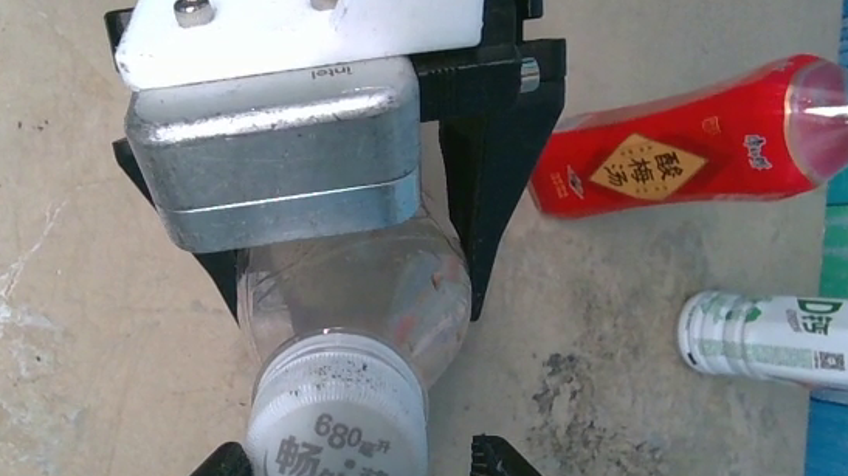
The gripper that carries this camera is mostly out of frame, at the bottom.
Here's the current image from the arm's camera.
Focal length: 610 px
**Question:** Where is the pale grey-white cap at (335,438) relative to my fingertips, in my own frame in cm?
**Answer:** 0.4 cm to the left, 0.5 cm up, 0.2 cm forward

